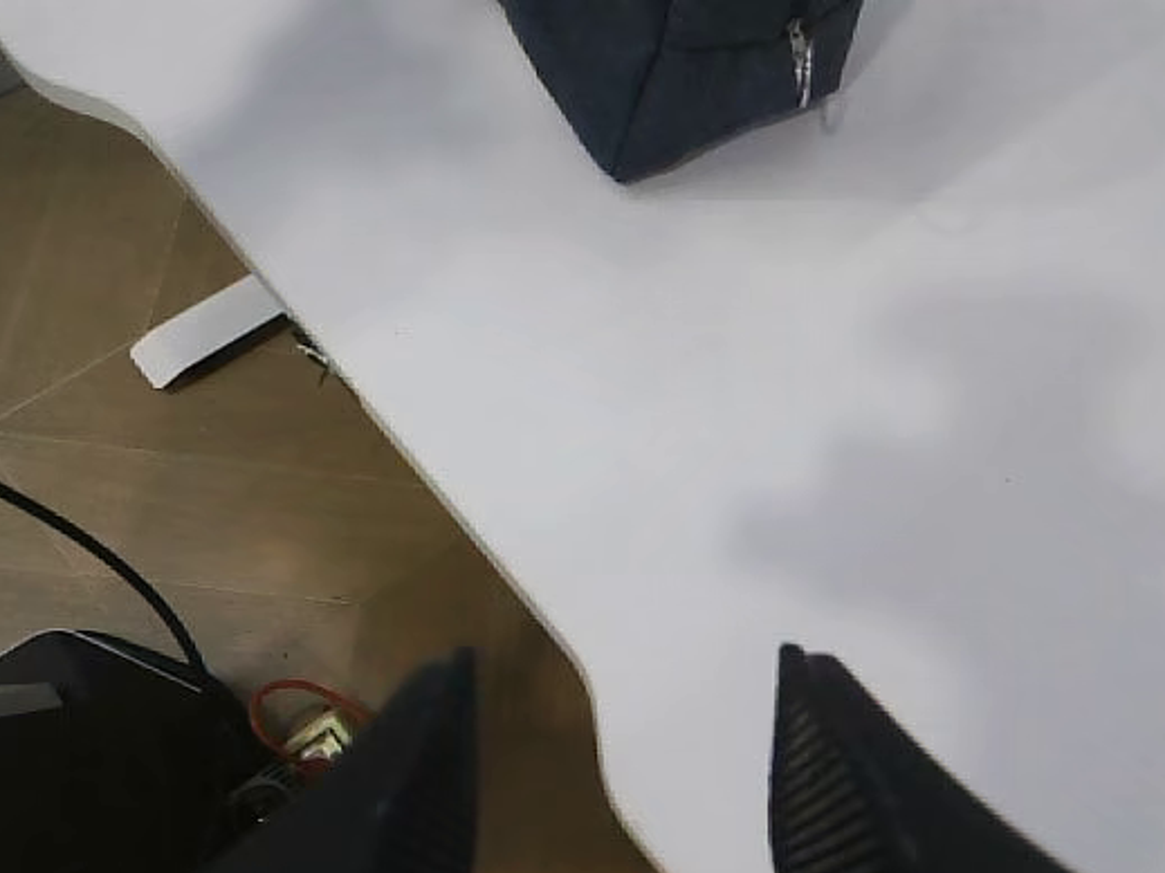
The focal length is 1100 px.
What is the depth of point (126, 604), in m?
1.23
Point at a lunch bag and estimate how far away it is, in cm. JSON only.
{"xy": [685, 68], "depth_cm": 44.0}
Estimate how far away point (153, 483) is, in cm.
129.1
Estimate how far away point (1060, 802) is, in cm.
42.2
